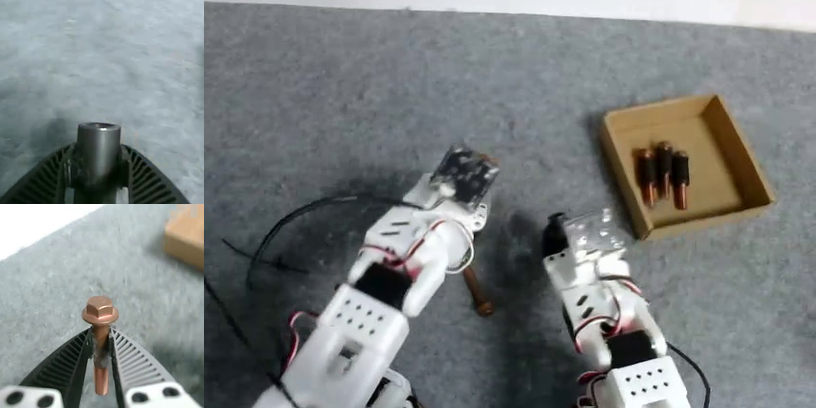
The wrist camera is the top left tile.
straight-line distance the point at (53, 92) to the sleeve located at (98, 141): 11.2 centimetres.
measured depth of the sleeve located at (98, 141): 10.9 centimetres.
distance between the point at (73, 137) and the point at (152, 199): 10.7 centimetres.
